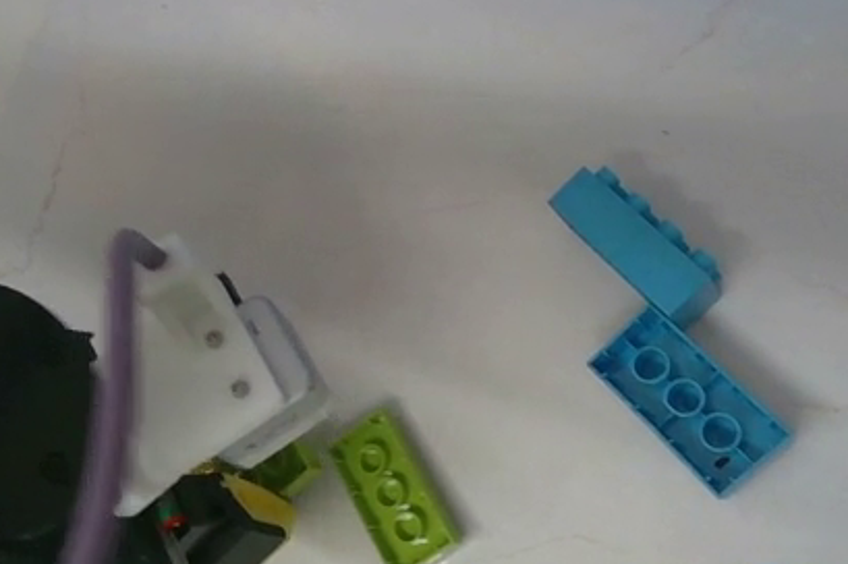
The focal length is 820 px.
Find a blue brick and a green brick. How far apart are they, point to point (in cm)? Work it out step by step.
Blue brick: at (720, 432), depth ≈ 27.1 cm
Green brick: at (407, 521), depth ≈ 33.4 cm
Gap across the image ≈ 11.0 cm
Depth gap = 33.4 - 27.1 = 6.3 cm
Straight-line distance = √(gap across the image² + depth gap²) = √(11.0² + 6.3²) = 12.7 cm
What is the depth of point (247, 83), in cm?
44.1
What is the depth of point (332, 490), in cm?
36.2
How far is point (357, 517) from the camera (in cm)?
35.3
